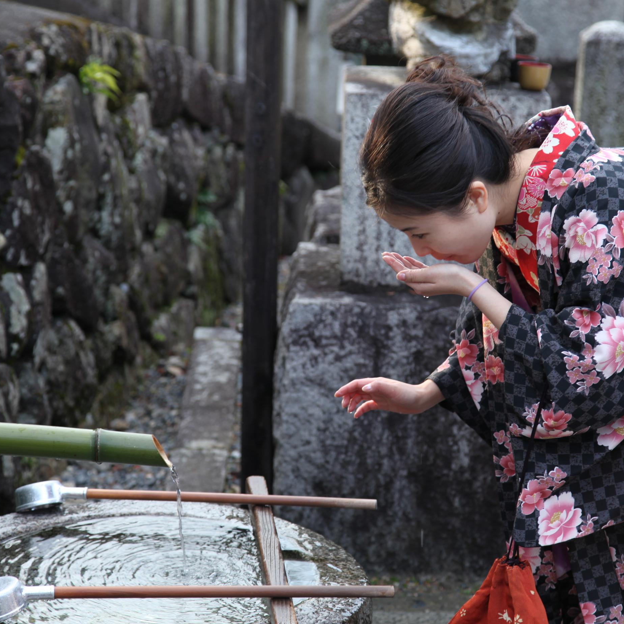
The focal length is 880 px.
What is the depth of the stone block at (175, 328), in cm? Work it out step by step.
Endpoints: (177, 298), (177, 353)
True size ≈ 34.7 cm
Size in pixels = 353 - 298 = 55 px
Depth = focal length × true size / size in pixels = 880 × 34.7 / 55 = 555.2 cm
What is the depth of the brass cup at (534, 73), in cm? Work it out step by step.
Endpoints: (518, 73), (550, 73)
True size ≈ 11.3 cm
Size in pixels = 550 - 518 = 32 px
Depth = focal length × true size / size in pixels = 880 × 11.3 / 32 = 310.8 cm
